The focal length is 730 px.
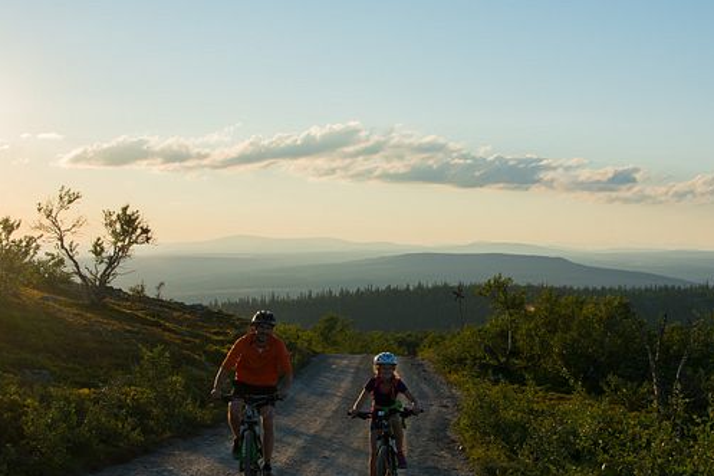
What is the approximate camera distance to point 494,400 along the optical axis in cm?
2029

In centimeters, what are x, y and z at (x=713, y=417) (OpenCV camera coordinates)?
(556, 282, 1147)

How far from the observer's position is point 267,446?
1237 centimetres

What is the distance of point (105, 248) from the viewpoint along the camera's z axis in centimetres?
5807

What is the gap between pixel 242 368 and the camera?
12.3 meters

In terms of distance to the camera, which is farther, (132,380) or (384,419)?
(132,380)

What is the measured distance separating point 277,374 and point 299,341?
204 feet

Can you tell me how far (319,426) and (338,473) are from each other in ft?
23.0

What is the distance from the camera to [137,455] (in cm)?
1565

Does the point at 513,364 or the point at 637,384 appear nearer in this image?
the point at 637,384

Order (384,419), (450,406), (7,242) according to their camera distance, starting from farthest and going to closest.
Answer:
1. (7,242)
2. (450,406)
3. (384,419)

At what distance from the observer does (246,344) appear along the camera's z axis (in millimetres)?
12313

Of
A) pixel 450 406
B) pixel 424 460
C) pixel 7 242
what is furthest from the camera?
pixel 7 242

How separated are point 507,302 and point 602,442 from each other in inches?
1643

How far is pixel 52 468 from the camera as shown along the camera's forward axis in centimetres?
1297

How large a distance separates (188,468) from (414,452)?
627cm

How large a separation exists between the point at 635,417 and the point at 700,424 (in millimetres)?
3078

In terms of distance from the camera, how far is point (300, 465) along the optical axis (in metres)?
15.7

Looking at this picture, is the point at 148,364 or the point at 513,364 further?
the point at 513,364

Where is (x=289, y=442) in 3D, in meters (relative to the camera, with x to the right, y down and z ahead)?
(-1.77, 5.37, 18.78)

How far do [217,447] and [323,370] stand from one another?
25412 mm

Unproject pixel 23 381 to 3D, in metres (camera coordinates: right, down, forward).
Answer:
(-9.65, 4.16, 20.49)

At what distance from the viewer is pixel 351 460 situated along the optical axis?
55.0 feet
